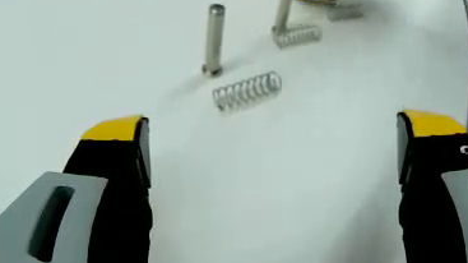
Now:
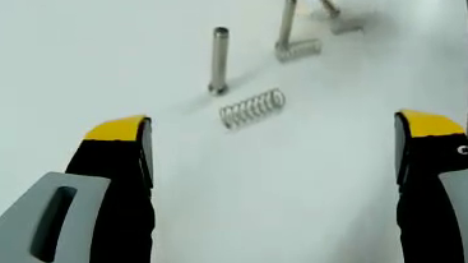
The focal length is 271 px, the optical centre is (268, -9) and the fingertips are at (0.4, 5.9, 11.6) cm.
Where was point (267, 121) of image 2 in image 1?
[263, 105]
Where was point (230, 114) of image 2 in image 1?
[223, 95]
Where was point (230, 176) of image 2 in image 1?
[223, 161]
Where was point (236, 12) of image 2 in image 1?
out of view
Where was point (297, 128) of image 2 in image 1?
[293, 113]
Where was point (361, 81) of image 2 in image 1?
[359, 69]
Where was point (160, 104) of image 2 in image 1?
[152, 85]
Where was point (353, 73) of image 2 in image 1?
[351, 61]
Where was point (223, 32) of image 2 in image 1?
[219, 9]
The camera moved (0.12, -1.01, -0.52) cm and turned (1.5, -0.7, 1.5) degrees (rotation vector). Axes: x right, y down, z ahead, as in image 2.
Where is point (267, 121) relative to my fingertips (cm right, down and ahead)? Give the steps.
Match in image 1: (263, 105)
Lens distortion: too large to triangulate
Depth by eye ≈ 19.0 cm
Right of the camera ≈ -0.1 cm
Down from the camera ≈ 9.9 cm
Offset = (right, down, depth) - fingertips = (-0.1, 9.9, 19.0) - (0.4, 5.9, 11.6) = (-0.5, 4.0, 7.4) cm
Between the fingers? no
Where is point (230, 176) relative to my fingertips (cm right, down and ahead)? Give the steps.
Match in image 1: (223, 161)
Lens distortion: too large to triangulate
Depth by eye ≈ 13.9 cm
Right of the camera ≈ -2.4 cm
Down from the camera ≈ 11.5 cm
Offset = (right, down, depth) - fingertips = (-2.4, 11.5, 13.9) - (0.4, 5.9, 11.6) = (-2.8, 5.6, 2.3) cm
Between the fingers? no
